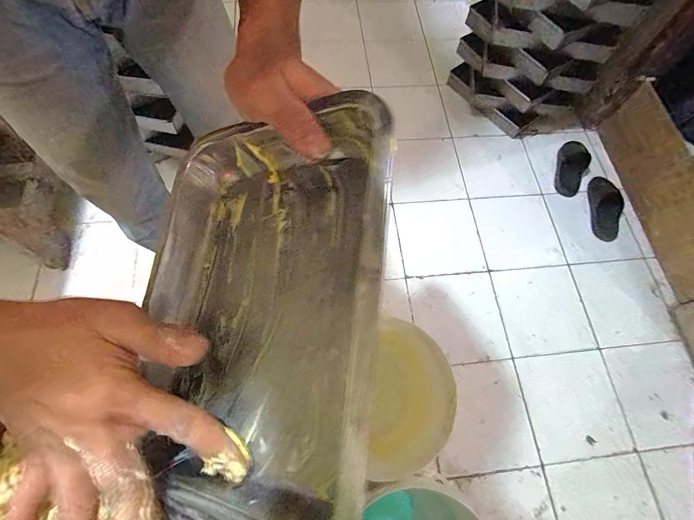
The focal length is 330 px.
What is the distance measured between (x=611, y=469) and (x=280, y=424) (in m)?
1.154

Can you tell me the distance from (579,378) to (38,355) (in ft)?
4.144

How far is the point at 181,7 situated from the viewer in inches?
18.75

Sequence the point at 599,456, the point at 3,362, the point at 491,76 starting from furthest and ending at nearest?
1. the point at 491,76
2. the point at 599,456
3. the point at 3,362

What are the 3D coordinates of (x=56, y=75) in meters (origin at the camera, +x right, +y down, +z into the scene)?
(-0.399, -0.253, 0.463)

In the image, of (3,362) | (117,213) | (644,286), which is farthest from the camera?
(644,286)

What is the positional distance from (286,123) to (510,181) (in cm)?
130.9

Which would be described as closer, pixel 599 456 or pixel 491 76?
pixel 599 456

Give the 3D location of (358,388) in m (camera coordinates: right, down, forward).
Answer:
(0.005, 0.060, 0.152)

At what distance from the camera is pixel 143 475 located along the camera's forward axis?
18.7cm

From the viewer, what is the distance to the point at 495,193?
1305 mm

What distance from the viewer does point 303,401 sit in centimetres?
20.2

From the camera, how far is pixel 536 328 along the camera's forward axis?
1069mm

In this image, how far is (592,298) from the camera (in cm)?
111.4

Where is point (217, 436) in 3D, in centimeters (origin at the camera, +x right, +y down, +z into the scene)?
(-8.1, 11.1, 20.7)

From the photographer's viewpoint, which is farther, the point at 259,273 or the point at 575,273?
the point at 575,273

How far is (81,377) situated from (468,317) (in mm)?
1074

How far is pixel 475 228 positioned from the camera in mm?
1226

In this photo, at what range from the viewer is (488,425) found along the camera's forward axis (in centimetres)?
94.8

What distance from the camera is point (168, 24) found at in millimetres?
483

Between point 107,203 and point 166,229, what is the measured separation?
489mm

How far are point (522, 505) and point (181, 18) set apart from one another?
1.278 m

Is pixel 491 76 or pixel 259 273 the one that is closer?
pixel 259 273
